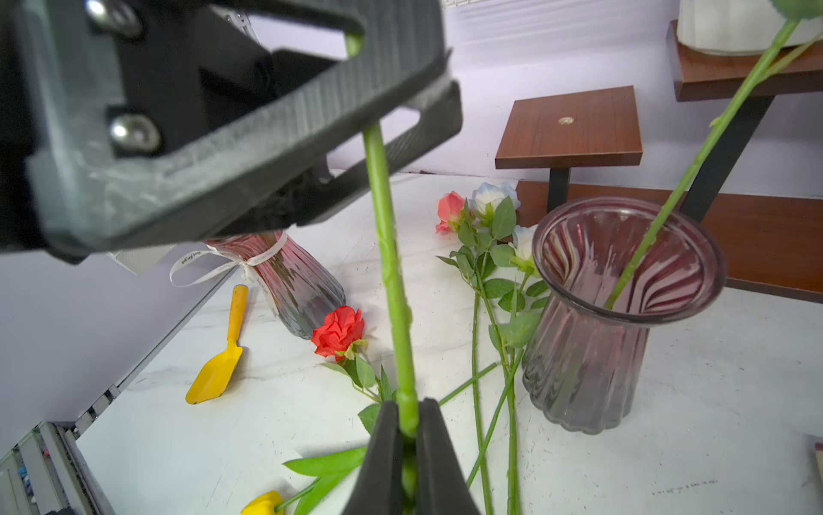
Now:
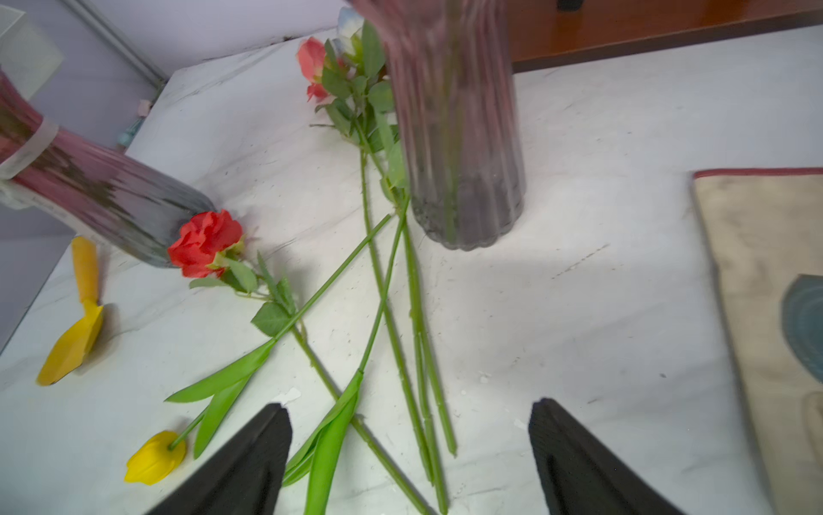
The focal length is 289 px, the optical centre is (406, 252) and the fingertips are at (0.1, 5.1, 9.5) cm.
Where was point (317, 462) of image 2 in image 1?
out of view
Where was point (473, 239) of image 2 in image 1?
[578, 422]
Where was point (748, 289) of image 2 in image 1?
out of view
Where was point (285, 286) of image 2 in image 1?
[398, 398]
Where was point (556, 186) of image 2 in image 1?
[662, 396]
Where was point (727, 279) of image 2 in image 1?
out of view
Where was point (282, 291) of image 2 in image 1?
[394, 401]
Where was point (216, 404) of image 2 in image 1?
[319, 486]
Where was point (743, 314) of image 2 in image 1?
out of view
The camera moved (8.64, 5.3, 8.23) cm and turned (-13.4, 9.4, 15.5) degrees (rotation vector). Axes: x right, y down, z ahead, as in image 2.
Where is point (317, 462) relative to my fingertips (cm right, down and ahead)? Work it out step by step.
Same point in image 1: out of view, so can't triangulate
Depth by eye: about 21.7 cm
Right of the camera: about -6.7 cm
Down from the camera: about 14.8 cm
From the fingertips = (right, down, depth) - fingertips = (-6.7, 14.8, 21.7) - (0.1, 5.1, 9.5) = (-6.8, 9.7, 12.2) cm
If I closed now, would that point be between the fingertips? no
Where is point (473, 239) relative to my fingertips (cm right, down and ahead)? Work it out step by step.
Same point in image 1: (578, 422)
Lens distortion: small
Corrected for the turn = (578, 422) rotated by (13.4, -9.4, -15.5) degrees = (533, 295)
Shift in x = 533 - 473 = 60 px
Pixels from centre = 533 - 406 = 127 px
Depth = (focal length * move right - pixels from centre * move ahead) / shift = (289 * 8.64 - 127 * 8.23) / 60 = (2496.96 - 1045.21) / 60 = 1451.75 / 60 = 24.2 cm
Right of the camera = (x - centre x) * depth / focal length = (473 - 406) * 24.2 / 289 = 5.6 cm
Down from the camera = (y - centre y) * depth / focal length = (239 - 252) * 24.2 / 289 = -1.1 cm
From the fingertips = (right, down, depth) - fingertips = (5.6, -1.1, 24.2) - (0.1, 5.1, 9.5) = (5.5, -6.2, 14.7) cm
If I closed now, would that point be between the fingertips? no
